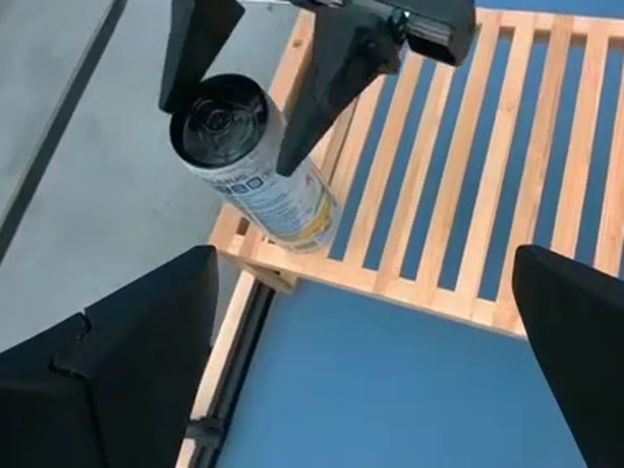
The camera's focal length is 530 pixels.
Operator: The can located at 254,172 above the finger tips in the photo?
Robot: Yes.
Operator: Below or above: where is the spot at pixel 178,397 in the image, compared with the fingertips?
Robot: Below.
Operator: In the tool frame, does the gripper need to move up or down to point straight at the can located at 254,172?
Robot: Down.
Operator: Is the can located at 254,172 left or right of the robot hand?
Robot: Left.
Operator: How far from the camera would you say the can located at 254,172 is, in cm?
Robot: 28.8 centimetres.
